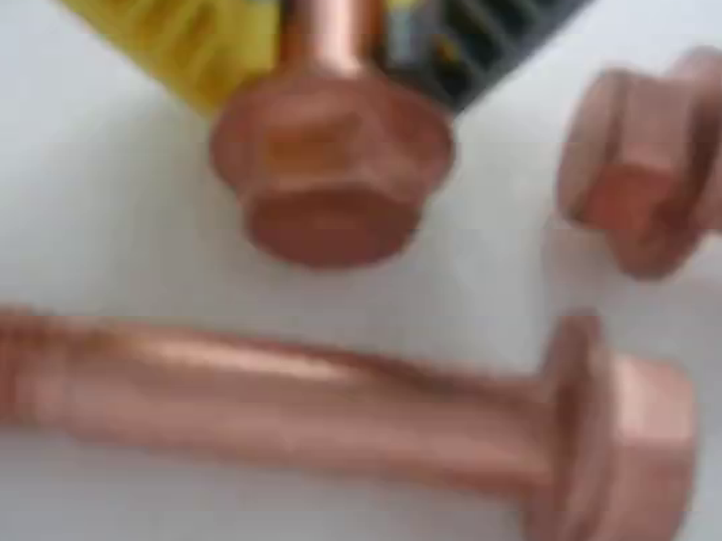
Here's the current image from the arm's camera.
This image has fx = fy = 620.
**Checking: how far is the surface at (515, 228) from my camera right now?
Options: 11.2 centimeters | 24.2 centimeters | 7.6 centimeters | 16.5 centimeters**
11.2 centimeters

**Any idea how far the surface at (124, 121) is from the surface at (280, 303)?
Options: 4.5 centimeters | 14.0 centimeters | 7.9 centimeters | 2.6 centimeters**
4.5 centimeters

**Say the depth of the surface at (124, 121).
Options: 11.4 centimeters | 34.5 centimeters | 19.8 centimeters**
11.4 centimeters

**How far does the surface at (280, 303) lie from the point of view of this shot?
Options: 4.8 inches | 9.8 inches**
4.8 inches

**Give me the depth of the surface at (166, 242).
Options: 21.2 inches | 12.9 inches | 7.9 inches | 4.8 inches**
4.8 inches

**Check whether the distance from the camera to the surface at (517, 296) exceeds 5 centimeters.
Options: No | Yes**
Yes

